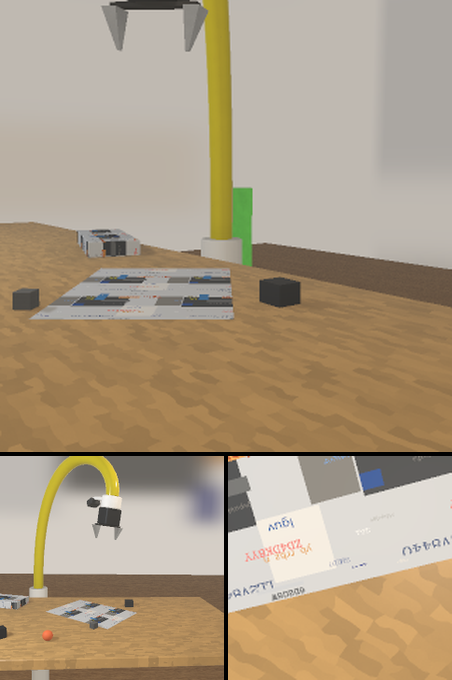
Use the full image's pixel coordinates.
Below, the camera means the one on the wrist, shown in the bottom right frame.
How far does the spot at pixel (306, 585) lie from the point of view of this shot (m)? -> It's about 0.455 m away.
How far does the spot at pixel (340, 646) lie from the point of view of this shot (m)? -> It's about 0.473 m away.
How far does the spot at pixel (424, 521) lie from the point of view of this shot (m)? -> It's about 0.441 m away.
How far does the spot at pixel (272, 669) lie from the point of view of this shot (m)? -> It's about 0.478 m away.
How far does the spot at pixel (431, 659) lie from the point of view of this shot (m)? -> It's about 0.478 m away.
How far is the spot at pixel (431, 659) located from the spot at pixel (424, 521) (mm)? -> They're about 94 mm apart.
